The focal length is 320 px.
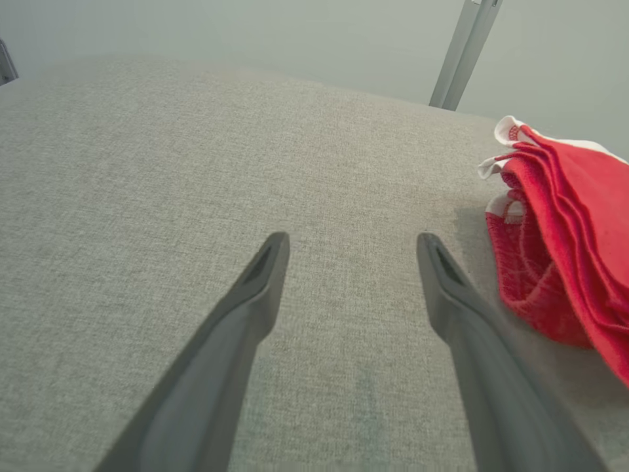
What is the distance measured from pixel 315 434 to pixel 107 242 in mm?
137

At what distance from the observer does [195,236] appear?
7.12 inches

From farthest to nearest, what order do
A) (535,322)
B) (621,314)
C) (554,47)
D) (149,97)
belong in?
(554,47) > (149,97) > (535,322) > (621,314)

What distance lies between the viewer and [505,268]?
0.586 feet

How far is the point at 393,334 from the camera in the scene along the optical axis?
155mm

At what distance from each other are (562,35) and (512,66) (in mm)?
97

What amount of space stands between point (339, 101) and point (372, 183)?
150mm

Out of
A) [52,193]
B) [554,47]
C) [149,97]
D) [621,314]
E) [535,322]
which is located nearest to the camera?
[621,314]

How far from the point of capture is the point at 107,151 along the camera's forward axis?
0.223 meters

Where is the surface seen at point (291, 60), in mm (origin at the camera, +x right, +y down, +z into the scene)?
(-47, -357, 656)

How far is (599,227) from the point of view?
0.132 meters

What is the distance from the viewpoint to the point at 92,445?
0.118m

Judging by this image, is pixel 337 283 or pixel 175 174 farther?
pixel 175 174

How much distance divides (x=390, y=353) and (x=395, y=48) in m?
0.645

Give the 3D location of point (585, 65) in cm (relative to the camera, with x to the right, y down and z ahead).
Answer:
(53.9, -34.2, 57.8)

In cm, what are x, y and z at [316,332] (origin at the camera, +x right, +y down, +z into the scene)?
(0.1, 4.5, 15.3)

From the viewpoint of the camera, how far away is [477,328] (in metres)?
0.072

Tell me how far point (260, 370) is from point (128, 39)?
0.754 m

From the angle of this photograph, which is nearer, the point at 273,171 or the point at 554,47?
the point at 273,171

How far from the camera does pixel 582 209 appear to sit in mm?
137

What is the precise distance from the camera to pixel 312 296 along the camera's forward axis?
0.164 metres

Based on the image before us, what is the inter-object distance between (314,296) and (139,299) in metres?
0.080
